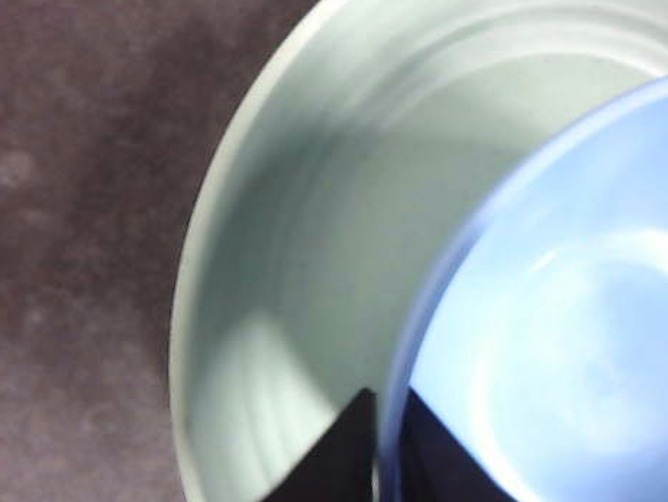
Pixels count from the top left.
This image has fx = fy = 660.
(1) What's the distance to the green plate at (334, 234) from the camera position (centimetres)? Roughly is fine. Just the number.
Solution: 15
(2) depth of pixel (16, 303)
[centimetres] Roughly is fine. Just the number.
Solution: 14
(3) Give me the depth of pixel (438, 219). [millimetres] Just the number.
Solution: 159
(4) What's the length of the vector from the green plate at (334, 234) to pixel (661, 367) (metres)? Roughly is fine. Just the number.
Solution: 0.09
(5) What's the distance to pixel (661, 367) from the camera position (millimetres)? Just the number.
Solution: 162
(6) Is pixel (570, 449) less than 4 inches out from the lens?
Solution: no
